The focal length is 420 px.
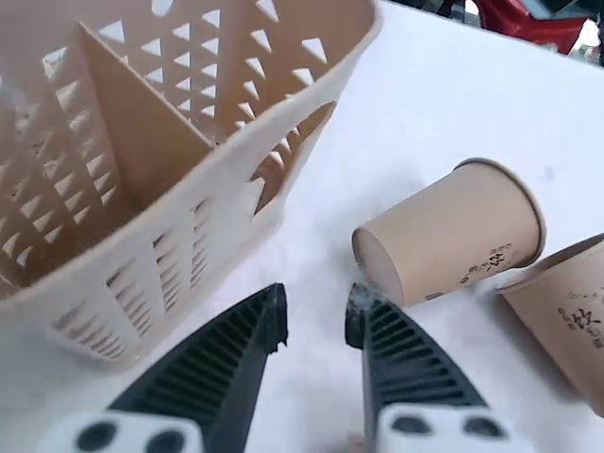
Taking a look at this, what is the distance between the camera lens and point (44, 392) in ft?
0.69

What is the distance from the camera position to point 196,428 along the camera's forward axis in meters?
0.07

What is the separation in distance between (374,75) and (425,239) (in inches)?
6.83

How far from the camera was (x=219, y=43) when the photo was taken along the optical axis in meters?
0.22

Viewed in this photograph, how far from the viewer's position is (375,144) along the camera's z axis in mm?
309

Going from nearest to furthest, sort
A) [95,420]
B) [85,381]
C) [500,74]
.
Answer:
[95,420], [85,381], [500,74]

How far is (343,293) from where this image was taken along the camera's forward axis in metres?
0.26

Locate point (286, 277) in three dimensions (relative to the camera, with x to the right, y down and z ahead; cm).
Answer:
(-1.4, 3.1, 25.6)

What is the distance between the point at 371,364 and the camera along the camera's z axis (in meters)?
0.09

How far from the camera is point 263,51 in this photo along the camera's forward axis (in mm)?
214

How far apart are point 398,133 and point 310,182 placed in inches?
3.27

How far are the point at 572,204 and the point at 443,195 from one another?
155 mm

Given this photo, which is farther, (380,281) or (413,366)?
(380,281)

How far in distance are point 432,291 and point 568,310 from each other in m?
0.07

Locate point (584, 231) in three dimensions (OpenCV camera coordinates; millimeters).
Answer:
(201, 4, 313)

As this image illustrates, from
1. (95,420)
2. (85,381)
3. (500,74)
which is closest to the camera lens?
(95,420)

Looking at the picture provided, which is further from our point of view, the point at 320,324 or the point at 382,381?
the point at 320,324

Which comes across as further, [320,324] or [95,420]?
[320,324]

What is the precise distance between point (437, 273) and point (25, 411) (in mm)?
214

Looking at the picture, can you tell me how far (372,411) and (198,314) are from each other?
0.18 m

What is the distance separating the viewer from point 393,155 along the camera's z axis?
0.31 m

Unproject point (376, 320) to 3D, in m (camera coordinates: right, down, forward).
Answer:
(0.017, 0.024, 0.109)

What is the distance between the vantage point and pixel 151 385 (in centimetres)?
8.8
